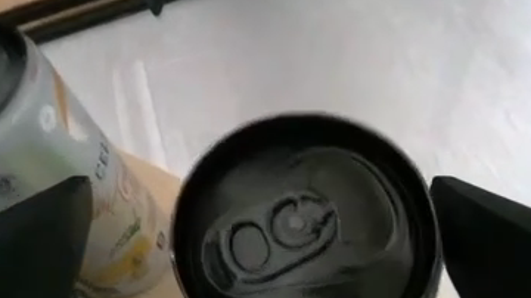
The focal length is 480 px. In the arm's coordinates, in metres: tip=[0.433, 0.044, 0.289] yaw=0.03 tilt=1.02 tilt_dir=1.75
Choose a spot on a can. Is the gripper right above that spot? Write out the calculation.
Can: at (304, 239)
Spot straight below the gripper: (256, 196)
Offset right in the image ≈ 0.010 m
Offset up in the image ≈ -0.011 m
Image right, in the arm's axes = (cos(yaw), sin(yaw)) = (cos(0.03), sin(0.03)) = (1.000, 0.030)
Image up, in the arm's axes = (-sin(yaw), cos(yaw)) = (-0.030, 1.000)
Move = offset right × image right + offset up × image up = 0.010 × (1.000, 0.030) + (-0.011) × (-0.030, 1.000) = (0.010, -0.011) m
Goal = tip + move = (0.433, 0.044) + (0.010, -0.011) = (0.443, 0.033) m
Distance to move = √(0.010² + (-0.011)²) = 0.015 m
Lined up (within 0.02 m)? 0.015 < 0.02, so yes
